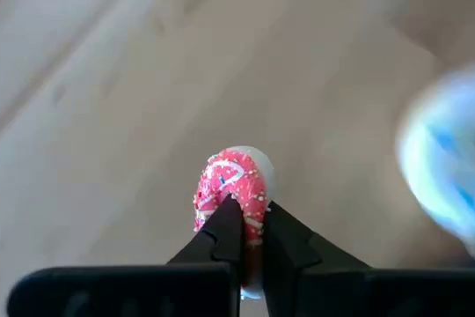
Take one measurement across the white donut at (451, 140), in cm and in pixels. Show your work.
Real span ≈ 9.2 cm
Opposite edges: (452, 75), (452, 232)
Span in pixels = 232 - 75 = 157 px
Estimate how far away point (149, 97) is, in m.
0.174
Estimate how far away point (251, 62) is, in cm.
17.4
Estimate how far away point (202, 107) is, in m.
0.172
